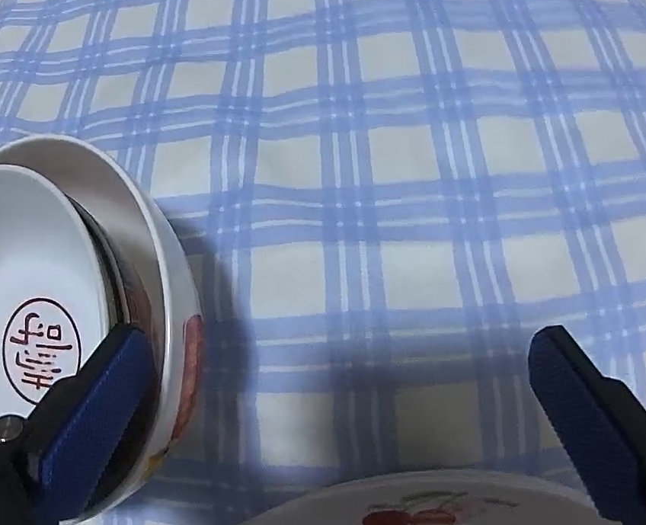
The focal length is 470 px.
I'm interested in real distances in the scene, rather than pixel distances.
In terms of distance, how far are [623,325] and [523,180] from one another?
0.075 metres

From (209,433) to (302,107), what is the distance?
0.489ft

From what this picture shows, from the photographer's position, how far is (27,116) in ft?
0.741

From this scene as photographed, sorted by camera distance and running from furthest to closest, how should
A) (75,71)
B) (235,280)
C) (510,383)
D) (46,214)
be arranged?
1. (75,71)
2. (235,280)
3. (510,383)
4. (46,214)

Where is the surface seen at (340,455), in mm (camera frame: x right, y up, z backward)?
(5, -68, -156)

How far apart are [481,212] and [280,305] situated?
0.088 metres

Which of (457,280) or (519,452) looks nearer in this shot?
(519,452)

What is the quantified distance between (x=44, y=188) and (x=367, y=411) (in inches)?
5.06

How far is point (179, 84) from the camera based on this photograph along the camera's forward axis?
225 millimetres

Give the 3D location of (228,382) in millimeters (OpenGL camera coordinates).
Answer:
(-34, -45, -167)

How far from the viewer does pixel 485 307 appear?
0.169 m

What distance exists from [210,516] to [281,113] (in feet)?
0.579

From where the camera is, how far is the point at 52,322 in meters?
0.151

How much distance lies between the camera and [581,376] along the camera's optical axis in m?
0.083

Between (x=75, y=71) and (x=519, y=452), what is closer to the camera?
(x=519, y=452)

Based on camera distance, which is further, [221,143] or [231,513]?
[221,143]

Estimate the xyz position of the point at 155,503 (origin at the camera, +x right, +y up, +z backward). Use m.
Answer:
(-0.064, -0.094, -0.156)

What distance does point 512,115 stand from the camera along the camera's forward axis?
0.648 ft

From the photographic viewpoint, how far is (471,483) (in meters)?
0.119

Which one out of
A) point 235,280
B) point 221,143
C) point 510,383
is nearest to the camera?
point 510,383

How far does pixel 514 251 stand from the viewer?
17.7 centimetres

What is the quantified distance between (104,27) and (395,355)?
10.08 inches

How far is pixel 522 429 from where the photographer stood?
0.492 ft
